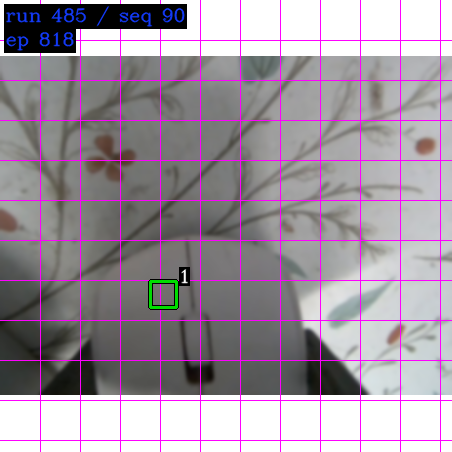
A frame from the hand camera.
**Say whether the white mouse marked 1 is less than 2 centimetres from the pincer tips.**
No

